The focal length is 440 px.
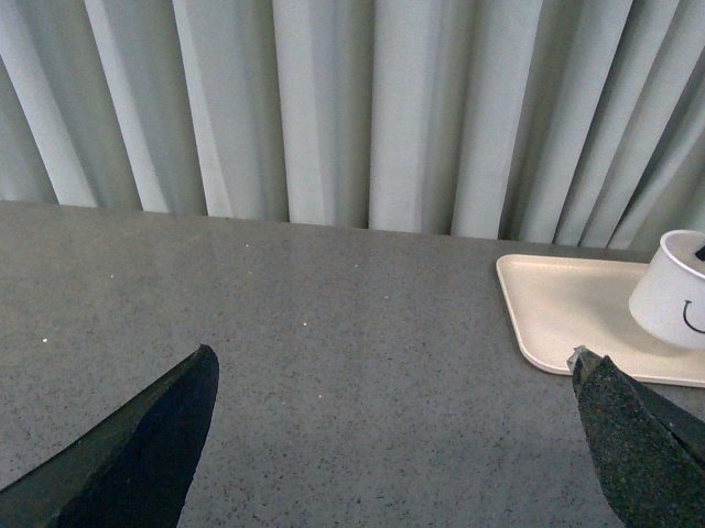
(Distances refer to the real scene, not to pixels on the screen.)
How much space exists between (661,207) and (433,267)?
344mm

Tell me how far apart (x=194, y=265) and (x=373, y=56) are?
1.205 feet

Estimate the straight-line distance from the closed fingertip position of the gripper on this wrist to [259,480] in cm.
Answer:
27.5

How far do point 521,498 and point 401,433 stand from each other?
0.328ft

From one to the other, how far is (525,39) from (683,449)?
0.56m

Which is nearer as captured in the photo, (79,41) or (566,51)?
(566,51)

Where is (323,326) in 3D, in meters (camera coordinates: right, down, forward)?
(-0.032, 0.062, 0.490)

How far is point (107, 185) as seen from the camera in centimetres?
74.7

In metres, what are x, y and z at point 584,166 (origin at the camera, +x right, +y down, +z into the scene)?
(0.319, -0.142, 0.599)

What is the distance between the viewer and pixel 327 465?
0.34 meters

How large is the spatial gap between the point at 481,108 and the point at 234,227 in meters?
0.41

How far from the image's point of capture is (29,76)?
614 millimetres

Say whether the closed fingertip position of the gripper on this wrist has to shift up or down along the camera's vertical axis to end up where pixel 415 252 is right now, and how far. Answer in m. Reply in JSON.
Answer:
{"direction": "up", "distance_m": 0.047}

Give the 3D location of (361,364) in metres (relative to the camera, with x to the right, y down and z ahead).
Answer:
(0.010, 0.094, 0.437)

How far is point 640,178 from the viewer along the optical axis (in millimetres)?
611

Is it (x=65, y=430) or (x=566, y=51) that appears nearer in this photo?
(x=65, y=430)

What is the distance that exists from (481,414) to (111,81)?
62.9cm

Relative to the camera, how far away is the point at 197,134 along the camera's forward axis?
24.83 inches

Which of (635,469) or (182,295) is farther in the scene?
(182,295)

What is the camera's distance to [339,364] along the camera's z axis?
0.44 m

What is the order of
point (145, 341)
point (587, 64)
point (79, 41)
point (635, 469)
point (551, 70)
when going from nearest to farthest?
1. point (635, 469)
2. point (145, 341)
3. point (587, 64)
4. point (551, 70)
5. point (79, 41)

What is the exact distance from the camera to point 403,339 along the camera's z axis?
0.47m

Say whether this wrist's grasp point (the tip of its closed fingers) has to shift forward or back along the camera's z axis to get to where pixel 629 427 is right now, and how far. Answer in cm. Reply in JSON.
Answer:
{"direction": "back", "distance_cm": 2.1}

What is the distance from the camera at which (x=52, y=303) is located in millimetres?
520

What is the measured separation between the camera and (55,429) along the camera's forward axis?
36.4cm

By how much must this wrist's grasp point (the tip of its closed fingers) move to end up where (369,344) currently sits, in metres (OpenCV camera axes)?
(0.010, 0.057, 0.362)

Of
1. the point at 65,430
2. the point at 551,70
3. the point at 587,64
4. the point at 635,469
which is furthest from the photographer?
the point at 551,70
